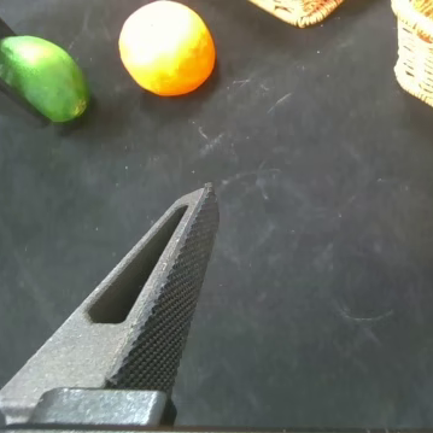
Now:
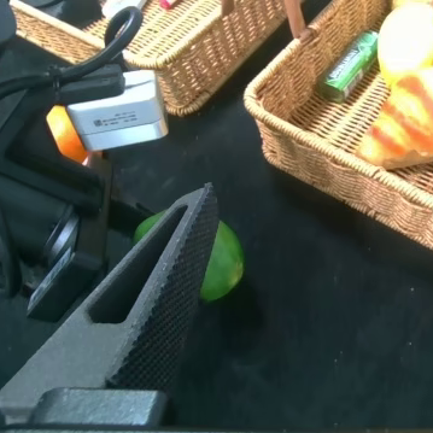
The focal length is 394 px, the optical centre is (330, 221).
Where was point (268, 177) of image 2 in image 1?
[398, 105]
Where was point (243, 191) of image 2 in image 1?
[368, 117]
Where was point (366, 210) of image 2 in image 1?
out of view
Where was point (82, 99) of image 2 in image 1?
out of view
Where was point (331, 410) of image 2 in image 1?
out of view
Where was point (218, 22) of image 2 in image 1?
out of view
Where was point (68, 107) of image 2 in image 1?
out of view
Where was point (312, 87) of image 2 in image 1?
out of view
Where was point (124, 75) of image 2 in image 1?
out of view
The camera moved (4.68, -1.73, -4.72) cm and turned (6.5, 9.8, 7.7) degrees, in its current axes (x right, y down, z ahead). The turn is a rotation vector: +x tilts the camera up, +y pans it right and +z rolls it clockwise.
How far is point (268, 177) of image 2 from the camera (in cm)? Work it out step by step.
Same point in image 1: (398, 105)
Lens distortion: small
Without the rotation = (398, 105) rotated by (-6.5, -9.8, -7.7) degrees = (317, 150)
Disparity in x = 317 - 268 = 49 px
Pixels from centre = 317 - 330 = -13 px
Depth = (focal length · move right - pixels from centre · move ahead) / disparity = (394 · 4.68 - (-13) · (-4.72)) / 49 = (1843.92 - 61.36) / 49 = 1782.56 / 49 = 36.4 cm
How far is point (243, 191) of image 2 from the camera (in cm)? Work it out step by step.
Same point in image 1: (368, 117)
Lens distortion: small
Without the rotation = (368, 117) rotated by (-6.5, -9.8, -7.7) degrees = (289, 164)
Disparity in x = 289 - 243 = 46 px
Pixels from centre = 289 - 330 = -41 px
Depth = (focal length · move right - pixels from centre · move ahead) / disparity = (394 · 4.68 - (-41) · (-4.72)) / 46 = (1843.92 - 193.52) / 46 = 1650.4 / 46 = 35.9 cm
